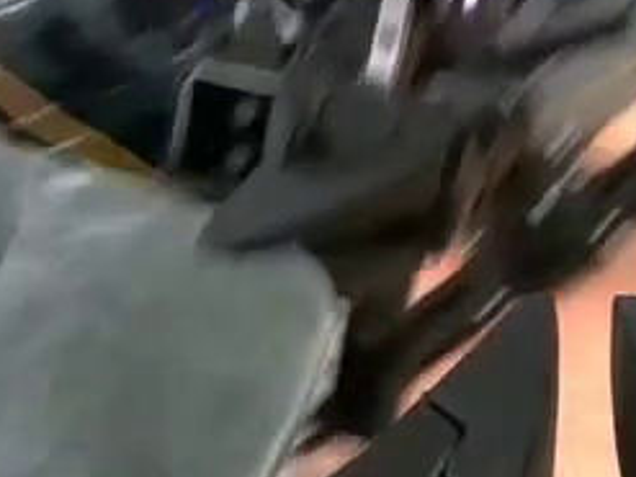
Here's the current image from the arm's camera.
Say the depth of the surface at (583, 204).
A. 96 mm
B. 340 mm
C. 180 mm
D. 640 mm
Answer:
D.
What's the distance from my viewpoint to the surface at (140, 473)?
A. 83 mm
B. 181 mm
C. 394 mm
Answer:
B.
Calculate the distance from the surface at (204, 457) to the surface at (27, 259).
A. 76 mm
B. 38 mm
Answer:
A.
Of the surface at (27, 259) and the surface at (204, 457), is the latter farther from the camera?
A. Yes
B. No
Answer:
B.
Range to the surface at (86, 354)?
A. 36 mm
B. 203 mm
C. 115 mm
D. 65 mm
Answer:
B.
At what distance from the camera does the surface at (263, 132) appear?
A. 314 mm
B. 1103 mm
C. 588 mm
D. 2068 mm
Answer:
A.
need distance the surface at (263, 132) to the surface at (86, 354)
A. 271 mm
B. 1142 mm
C. 132 mm
D. 556 mm
Answer:
C.
Guess how far the surface at (96, 326) is from the lens.
A. 304 mm
B. 208 mm
Answer:
B.
